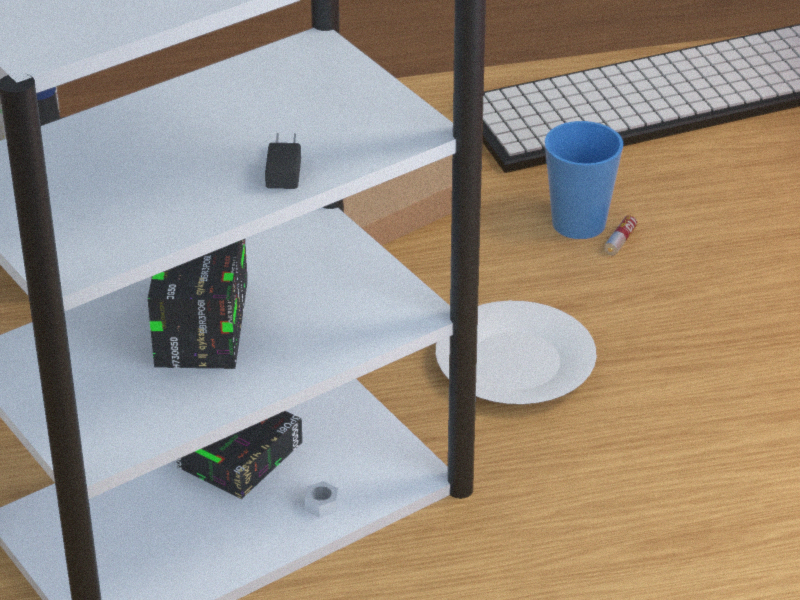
The 3D distance between the box at (245, 454) and the keyboard at (648, 95) comes to 69 centimeters.
The camera is separated from the battery at (620, 235) by 205 centimeters.
The keyboard at (648, 95) lies at roughly 223 centimeters from the camera.
The point at (206, 169) and the plate at (527, 352) differ in depth, and the closer of them is the point at (206, 169).
As for the box at (245, 454) and the point at (443, 200), the farther away is the point at (443, 200).
Measured from the camera, the point at (504, 219) is 209 centimeters away.
Of the point at (270, 119) and the point at (145, 35), the camera is farther from the point at (270, 119).
